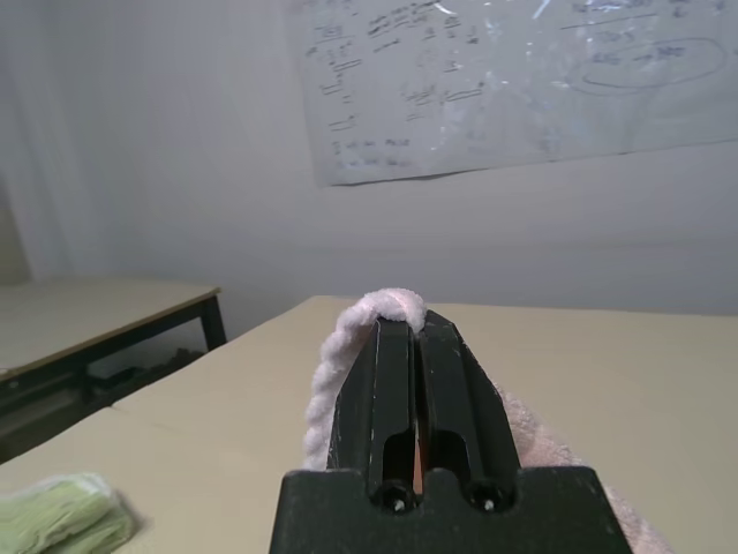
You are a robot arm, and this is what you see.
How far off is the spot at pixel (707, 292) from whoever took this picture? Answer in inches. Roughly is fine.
about 39 inches
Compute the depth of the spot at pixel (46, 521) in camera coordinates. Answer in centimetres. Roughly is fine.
about 41 centimetres
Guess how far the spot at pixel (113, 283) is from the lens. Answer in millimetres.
about 1655 millimetres
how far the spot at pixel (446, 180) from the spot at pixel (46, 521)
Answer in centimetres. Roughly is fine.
about 108 centimetres
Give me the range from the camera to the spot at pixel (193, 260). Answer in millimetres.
about 1831 millimetres
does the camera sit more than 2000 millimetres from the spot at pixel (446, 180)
nope
